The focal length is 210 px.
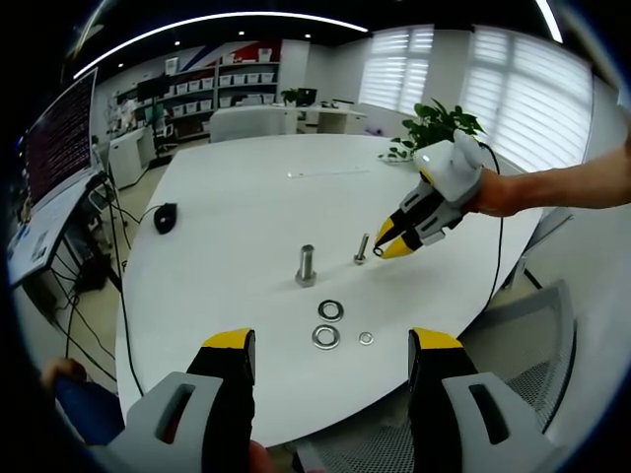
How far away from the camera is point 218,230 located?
393 millimetres

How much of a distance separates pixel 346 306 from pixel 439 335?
216 mm

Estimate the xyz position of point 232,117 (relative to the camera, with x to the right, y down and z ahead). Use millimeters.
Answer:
(-498, -666, 902)

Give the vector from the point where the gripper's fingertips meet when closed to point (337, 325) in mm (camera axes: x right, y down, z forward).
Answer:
(15, 58, 157)

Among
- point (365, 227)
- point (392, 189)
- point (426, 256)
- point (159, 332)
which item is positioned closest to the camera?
point (159, 332)

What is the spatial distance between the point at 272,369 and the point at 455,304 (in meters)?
0.32

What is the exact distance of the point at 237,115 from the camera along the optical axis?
2.975 feet

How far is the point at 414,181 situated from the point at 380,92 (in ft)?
11.62

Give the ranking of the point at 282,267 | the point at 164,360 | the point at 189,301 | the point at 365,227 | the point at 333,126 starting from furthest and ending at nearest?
the point at 333,126, the point at 365,227, the point at 282,267, the point at 189,301, the point at 164,360

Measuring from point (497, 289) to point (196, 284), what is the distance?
601mm

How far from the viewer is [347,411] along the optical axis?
7.13 inches

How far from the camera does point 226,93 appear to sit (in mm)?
3081

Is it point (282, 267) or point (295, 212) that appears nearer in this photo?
point (282, 267)

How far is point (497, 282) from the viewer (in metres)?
0.36

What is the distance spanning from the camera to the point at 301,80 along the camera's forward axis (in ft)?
11.49

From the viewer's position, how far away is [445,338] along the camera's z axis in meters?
0.09

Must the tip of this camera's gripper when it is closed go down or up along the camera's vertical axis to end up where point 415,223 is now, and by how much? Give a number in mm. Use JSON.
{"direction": "up", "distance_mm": 86}

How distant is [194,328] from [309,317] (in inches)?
6.55

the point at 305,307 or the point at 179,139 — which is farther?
the point at 179,139

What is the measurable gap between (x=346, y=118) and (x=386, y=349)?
10.473 feet

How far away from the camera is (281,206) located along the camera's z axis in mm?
484

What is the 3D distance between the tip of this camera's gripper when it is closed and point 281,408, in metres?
0.15

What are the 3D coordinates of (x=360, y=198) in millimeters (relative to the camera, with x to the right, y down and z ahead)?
(98, -117, 559)

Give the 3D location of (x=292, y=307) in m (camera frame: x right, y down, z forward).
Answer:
(-0.046, 0.095, 0.286)

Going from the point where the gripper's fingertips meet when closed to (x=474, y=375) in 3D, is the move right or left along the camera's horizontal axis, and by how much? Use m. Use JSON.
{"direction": "right", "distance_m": 0.055}

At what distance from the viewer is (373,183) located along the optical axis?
2.132ft

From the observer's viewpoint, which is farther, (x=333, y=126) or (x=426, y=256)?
(x=333, y=126)
